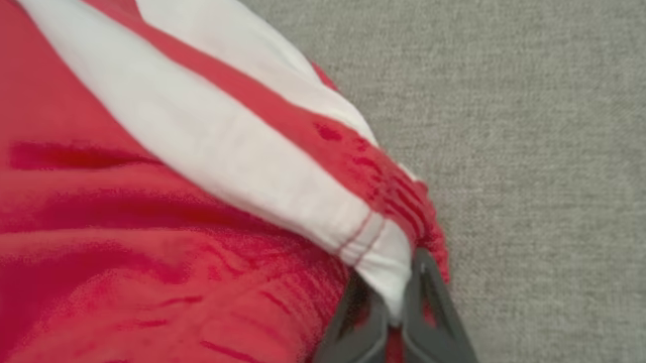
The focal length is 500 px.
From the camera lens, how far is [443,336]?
0.075 m

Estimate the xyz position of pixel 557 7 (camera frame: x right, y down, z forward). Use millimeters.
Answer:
(65, -48, 136)

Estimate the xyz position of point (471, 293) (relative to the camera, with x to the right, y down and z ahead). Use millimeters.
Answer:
(29, 22, 94)

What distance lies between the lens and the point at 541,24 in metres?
0.133

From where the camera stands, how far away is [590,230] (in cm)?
9.4

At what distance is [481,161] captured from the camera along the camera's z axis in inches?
4.43

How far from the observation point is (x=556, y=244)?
0.095m

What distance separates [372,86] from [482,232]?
5.6 centimetres

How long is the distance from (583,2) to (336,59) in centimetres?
7.1

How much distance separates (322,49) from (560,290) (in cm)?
10.0

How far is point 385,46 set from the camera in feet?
0.485

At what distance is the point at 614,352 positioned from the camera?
8.0cm

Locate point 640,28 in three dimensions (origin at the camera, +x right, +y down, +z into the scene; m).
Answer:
(0.081, -0.039, 0.122)

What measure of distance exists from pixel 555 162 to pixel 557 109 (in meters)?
0.016

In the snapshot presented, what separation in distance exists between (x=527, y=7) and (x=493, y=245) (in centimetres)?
7.7

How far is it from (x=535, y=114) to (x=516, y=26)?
0.110 feet

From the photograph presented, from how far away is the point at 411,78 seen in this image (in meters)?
0.136

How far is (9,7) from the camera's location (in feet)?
0.607
